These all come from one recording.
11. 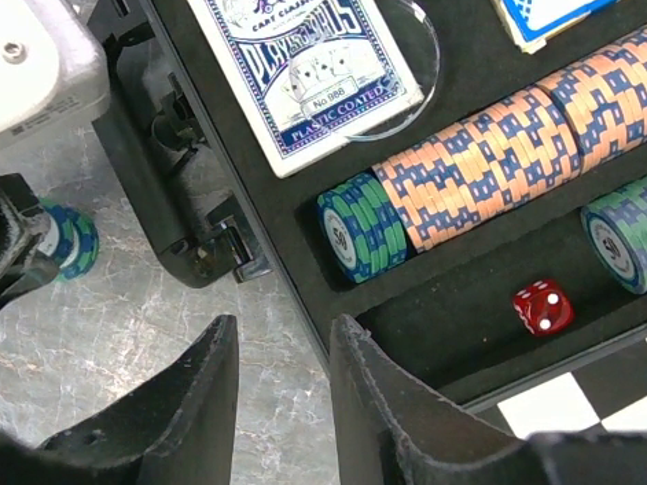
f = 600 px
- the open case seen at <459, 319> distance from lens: 262 millimeters
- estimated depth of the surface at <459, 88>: 239 millimeters
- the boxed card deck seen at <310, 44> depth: 236 millimeters
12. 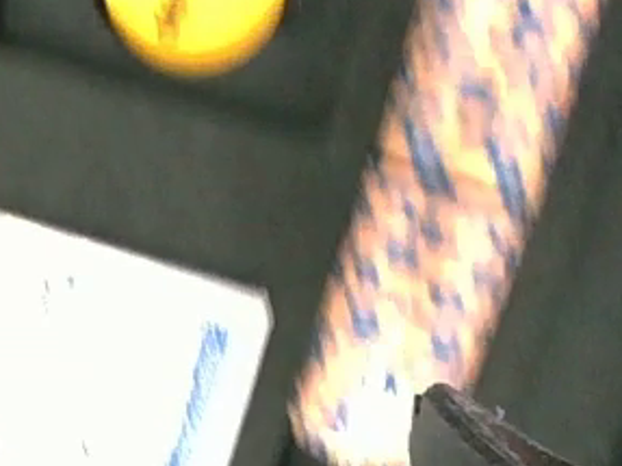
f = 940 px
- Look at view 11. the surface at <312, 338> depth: 245 millimeters
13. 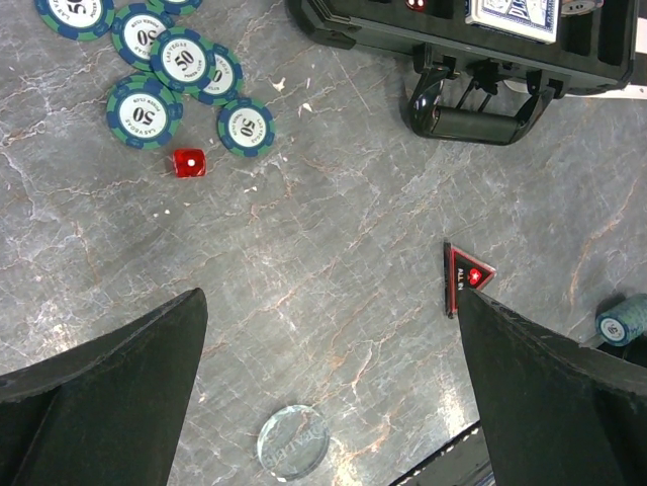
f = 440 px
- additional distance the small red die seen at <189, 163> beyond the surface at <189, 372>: 143 millimeters
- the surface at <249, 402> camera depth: 325 millimeters
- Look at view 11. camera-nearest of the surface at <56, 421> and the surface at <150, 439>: The surface at <150, 439>
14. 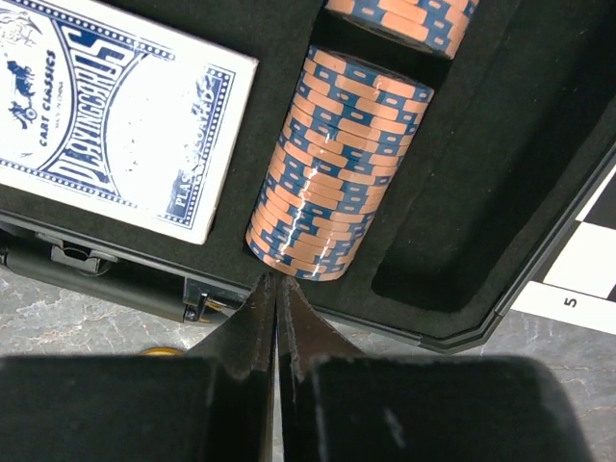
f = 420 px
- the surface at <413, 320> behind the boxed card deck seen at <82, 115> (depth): 47 millimeters
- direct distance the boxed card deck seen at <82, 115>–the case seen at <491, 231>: 153 millimeters
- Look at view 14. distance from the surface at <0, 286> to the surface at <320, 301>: 188 millimeters
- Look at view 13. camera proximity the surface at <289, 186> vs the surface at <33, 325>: The surface at <33, 325>
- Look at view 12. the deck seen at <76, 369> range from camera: 230 millimeters
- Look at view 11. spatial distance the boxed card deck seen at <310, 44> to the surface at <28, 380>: 234 millimeters
